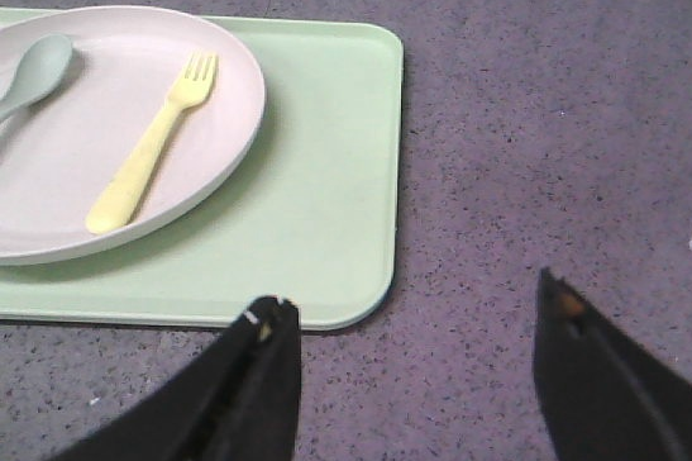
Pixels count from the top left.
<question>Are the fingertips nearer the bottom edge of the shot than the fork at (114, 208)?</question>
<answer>Yes.</answer>
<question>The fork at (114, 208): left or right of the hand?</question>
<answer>Left.</answer>
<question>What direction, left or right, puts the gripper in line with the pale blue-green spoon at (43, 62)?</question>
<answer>Left.</answer>
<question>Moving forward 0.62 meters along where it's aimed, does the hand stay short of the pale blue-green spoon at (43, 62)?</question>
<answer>No.</answer>
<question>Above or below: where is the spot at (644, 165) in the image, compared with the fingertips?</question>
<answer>Above.</answer>
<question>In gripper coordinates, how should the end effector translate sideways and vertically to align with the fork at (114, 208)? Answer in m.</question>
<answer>Left 0.166 meters, down 0.076 meters.</answer>
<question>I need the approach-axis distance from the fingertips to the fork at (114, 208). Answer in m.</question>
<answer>Approx. 0.223 meters.</answer>
